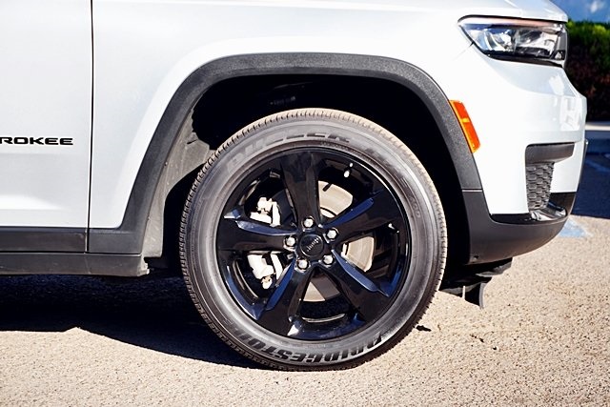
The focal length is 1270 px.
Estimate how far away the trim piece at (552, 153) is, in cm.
360.6
